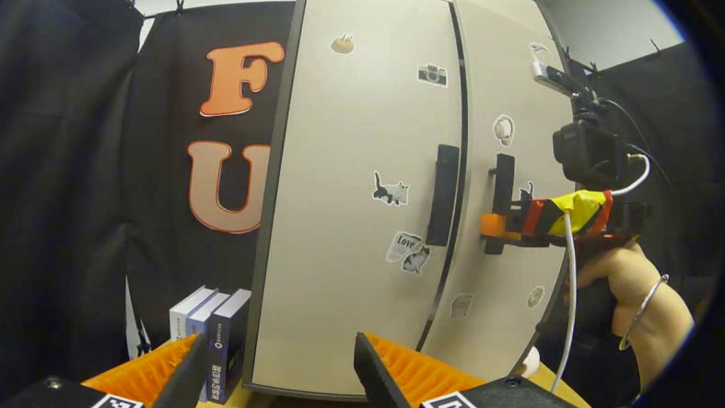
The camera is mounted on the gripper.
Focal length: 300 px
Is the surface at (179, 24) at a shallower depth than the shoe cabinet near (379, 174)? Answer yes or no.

no

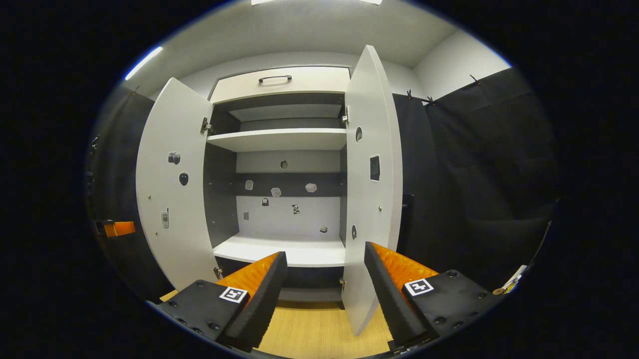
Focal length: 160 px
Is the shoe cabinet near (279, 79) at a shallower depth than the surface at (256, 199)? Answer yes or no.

yes

